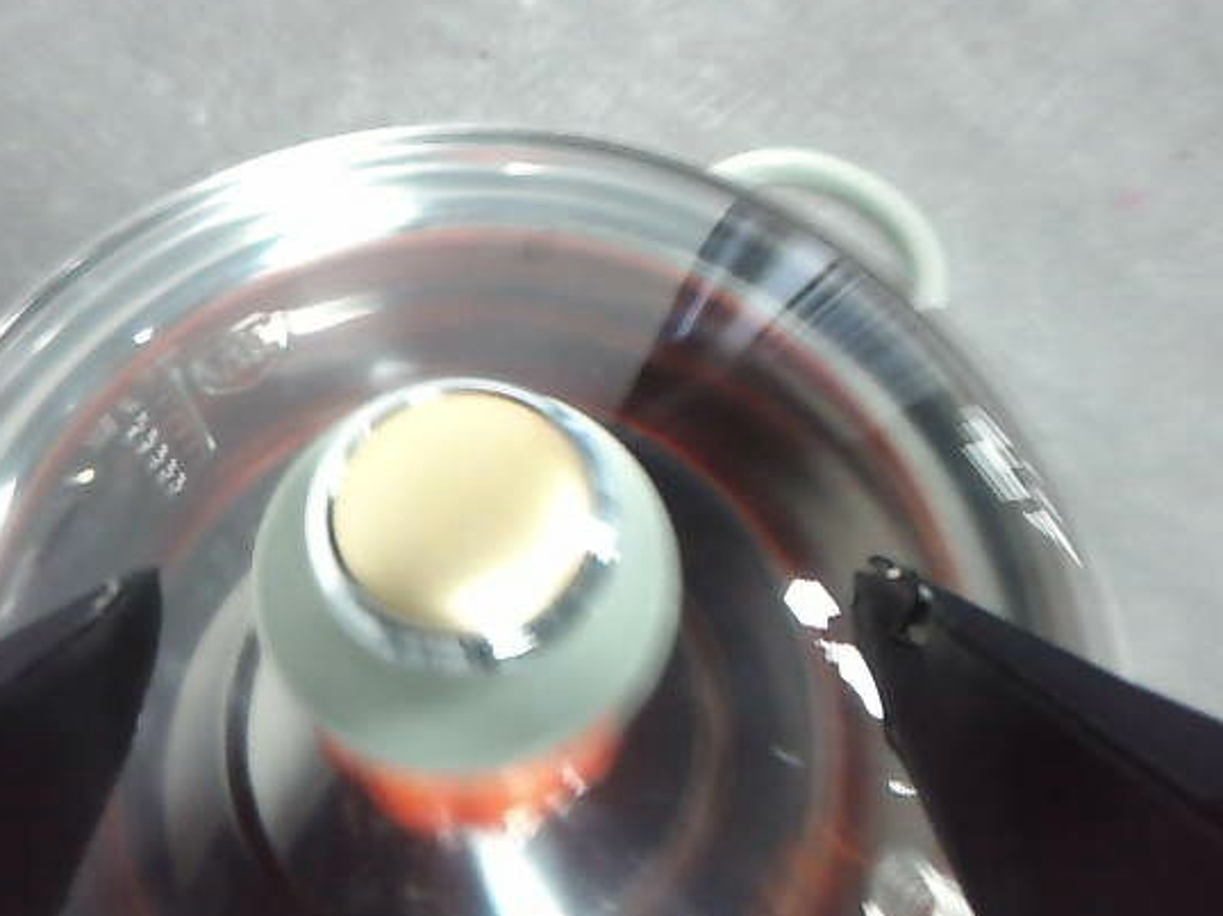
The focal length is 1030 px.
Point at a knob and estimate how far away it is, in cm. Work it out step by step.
Position in the image: (467, 573)
Edge pixels: (362, 439), (564, 591)
Span in the image = √((564 - 362)² + (591 - 439)²) = 253 px
True span ≈ 3.8 cm
Distance = focal length · true span / span in the image = 1030 · 3.8 / 253 = 15.5 cm
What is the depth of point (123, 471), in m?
0.24
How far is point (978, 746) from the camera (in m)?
0.11
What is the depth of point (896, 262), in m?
0.27
